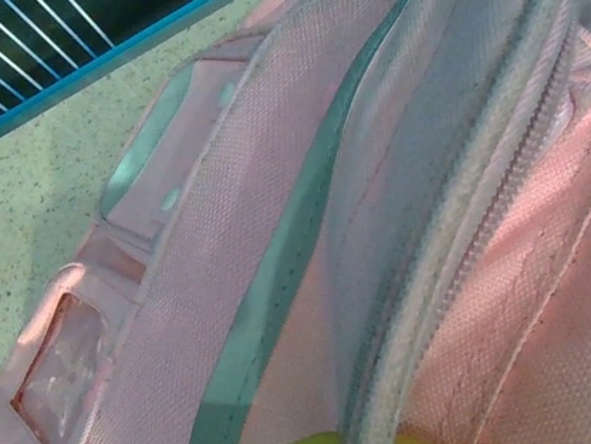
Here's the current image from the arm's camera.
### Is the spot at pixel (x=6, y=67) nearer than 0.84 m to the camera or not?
yes

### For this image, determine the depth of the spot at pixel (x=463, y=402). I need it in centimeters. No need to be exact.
9 cm

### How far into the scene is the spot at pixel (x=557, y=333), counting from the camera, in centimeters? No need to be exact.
9 cm

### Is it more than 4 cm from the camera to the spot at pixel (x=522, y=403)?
yes

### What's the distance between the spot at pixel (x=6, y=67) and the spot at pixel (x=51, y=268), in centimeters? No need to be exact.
19 cm

